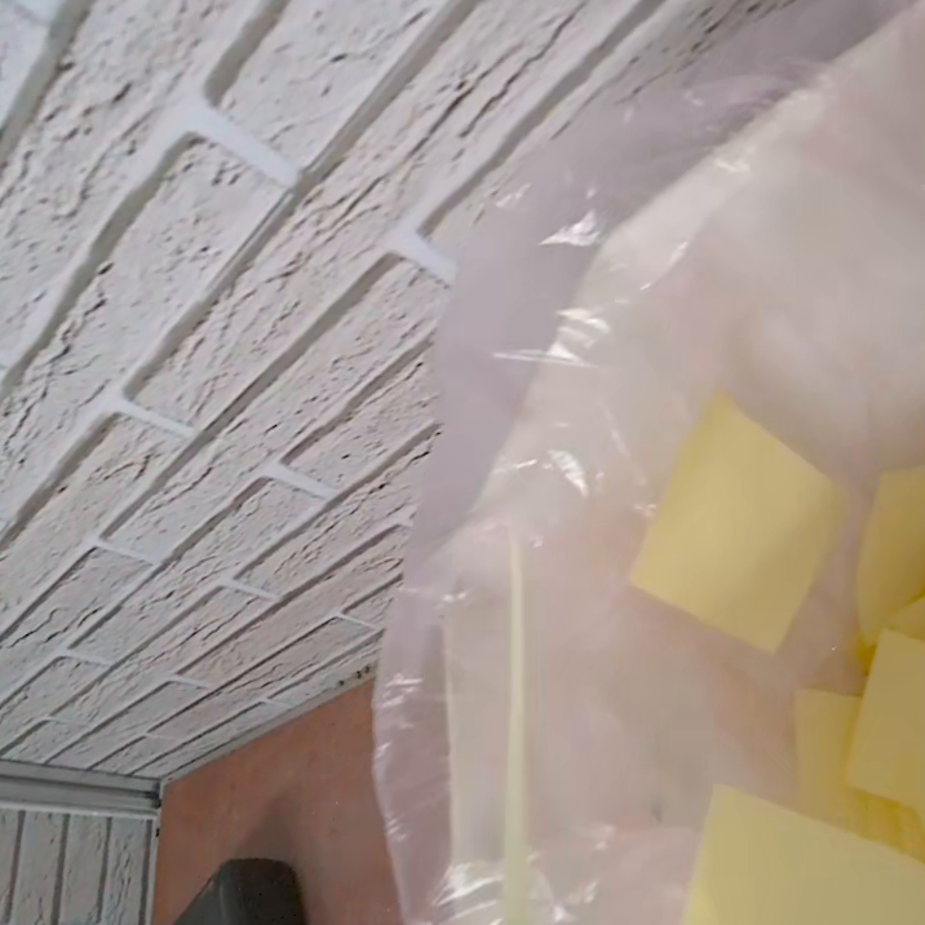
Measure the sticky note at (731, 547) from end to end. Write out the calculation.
Physical size ≈ 4.9 cm
Edge pixels: (696, 616), (784, 445)
Size in pixels = sqrt((784 - 696)^2 + (616 - 445)^2) = 192 px
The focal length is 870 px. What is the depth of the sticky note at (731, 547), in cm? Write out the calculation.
Depth = focal length * physical size / size in pixels = 870 * 4.9 / 192 = 22.2 cm
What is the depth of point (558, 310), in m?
0.21
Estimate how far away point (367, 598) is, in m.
0.64
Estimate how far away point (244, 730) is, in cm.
86.5
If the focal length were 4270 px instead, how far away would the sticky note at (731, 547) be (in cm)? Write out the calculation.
Depth = focal length * physical size / size in pixels = 4270 * 4.9 / 192 = 109.0 cm
